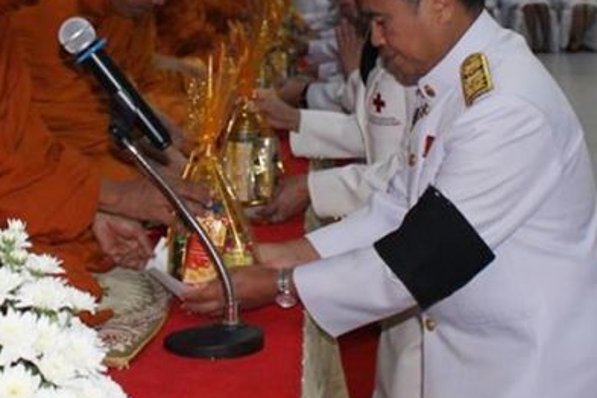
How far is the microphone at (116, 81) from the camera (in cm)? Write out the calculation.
Opposite edges: (64, 20), (166, 150)
True span across the view ≈ 23.8 cm
Span in the image = sqrt((166 - 64)^2 + (150 - 20)^2) = 165 px
Focal length ≈ 1290 px
Distance = focal length * true span / span in the image = 1290 * 23.8 / 165 = 186.1 cm
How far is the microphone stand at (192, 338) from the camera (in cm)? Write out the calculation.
Opposite edges: (112, 121), (239, 358)
True span across the view ≈ 36.8 cm
Span in the image = sqrt((239 - 112)^2 + (358 - 121)^2) = 269 px
Distance = focal length * true span / span in the image = 1290 * 36.8 / 269 = 176.5 cm
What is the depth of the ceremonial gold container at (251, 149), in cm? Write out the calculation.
Opposite edges: (242, 106), (264, 204)
True span across the view ≈ 20.4 cm
Span in the image = sqrt((264 - 242)^2 + (204 - 106)^2) = 100 px
Distance = focal length * true span / span in the image = 1290 * 20.4 / 100 = 263.2 cm
